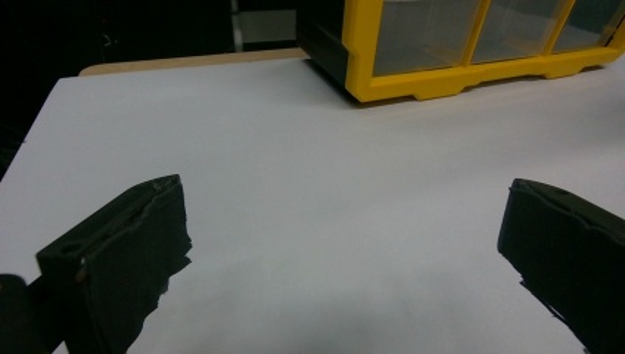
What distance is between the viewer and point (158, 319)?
0.140 metres

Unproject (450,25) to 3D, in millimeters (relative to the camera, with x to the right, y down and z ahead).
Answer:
(128, -141, 295)

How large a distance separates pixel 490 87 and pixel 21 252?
1.382 feet

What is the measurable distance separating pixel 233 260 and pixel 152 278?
9.3cm

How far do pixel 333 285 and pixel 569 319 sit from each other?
0.100 m

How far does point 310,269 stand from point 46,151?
0.214 metres

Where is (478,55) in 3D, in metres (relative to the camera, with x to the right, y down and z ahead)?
(0.172, -0.127, 0.331)

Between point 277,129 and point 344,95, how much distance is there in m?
0.094

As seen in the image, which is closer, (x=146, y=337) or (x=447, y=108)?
(x=146, y=337)

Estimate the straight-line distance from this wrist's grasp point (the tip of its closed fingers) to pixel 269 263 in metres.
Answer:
0.071

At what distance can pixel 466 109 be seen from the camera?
31.0cm

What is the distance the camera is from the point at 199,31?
1.333m

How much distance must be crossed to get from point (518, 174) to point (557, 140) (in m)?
0.077

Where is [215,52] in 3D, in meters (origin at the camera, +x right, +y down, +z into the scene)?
(-0.429, -0.553, 1.413)

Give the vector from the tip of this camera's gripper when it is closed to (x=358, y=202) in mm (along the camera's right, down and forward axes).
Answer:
(20, 9, 89)

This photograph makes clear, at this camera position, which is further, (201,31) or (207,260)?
(201,31)

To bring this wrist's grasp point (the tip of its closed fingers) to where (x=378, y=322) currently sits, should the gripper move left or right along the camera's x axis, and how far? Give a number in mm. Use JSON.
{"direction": "right", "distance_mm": 20}

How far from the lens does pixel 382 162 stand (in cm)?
23.6

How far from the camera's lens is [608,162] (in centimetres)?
24.8

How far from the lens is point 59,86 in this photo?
1.021 ft

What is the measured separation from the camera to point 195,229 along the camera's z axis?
0.591 feet

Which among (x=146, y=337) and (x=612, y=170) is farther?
(x=612, y=170)

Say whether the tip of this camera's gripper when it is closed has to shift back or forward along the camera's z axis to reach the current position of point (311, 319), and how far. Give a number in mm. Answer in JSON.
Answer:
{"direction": "forward", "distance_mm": 29}

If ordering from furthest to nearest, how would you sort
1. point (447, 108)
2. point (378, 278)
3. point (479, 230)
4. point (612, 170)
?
point (447, 108) > point (612, 170) > point (479, 230) > point (378, 278)

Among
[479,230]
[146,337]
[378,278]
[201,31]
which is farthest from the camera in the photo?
[201,31]

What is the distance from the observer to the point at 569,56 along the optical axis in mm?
375

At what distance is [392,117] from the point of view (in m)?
0.292
